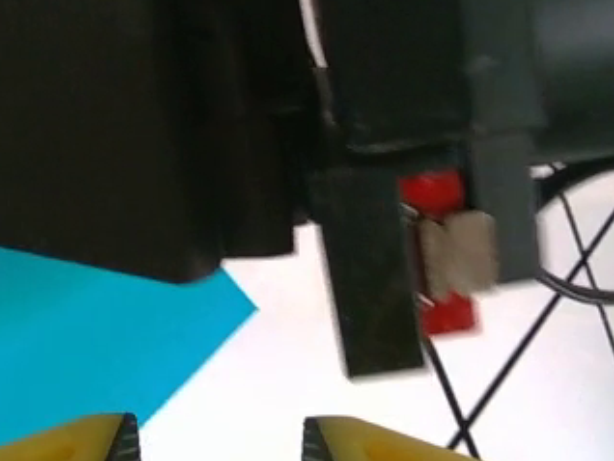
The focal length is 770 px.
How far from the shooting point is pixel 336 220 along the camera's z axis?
7.8 centimetres

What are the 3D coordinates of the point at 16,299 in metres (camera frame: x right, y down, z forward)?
(-0.057, 0.014, 0.145)

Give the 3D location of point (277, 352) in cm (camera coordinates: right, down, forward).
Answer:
(-0.8, 3.0, 19.5)

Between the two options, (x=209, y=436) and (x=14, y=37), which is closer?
(x=14, y=37)

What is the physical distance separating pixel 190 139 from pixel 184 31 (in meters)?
0.014

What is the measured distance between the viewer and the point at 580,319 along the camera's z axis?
1.017 ft

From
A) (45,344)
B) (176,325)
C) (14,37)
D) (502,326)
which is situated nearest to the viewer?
(14,37)

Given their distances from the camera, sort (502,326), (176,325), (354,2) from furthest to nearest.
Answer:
(502,326), (176,325), (354,2)

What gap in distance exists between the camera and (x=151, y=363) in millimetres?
167

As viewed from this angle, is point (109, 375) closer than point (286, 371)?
Yes

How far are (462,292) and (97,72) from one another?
0.164 feet

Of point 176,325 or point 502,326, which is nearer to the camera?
point 176,325

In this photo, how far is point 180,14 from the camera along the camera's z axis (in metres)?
0.095

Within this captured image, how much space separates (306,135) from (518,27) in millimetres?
38

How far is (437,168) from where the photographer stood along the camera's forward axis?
0.076 meters

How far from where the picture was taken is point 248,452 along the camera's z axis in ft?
0.614

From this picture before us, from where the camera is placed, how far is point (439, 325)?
8.7cm

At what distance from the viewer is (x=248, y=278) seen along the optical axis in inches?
7.42

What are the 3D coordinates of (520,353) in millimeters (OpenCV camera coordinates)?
(73, 42, 278)

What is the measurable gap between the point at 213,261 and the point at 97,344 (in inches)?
2.56

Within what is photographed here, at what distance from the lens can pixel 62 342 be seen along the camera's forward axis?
152 millimetres
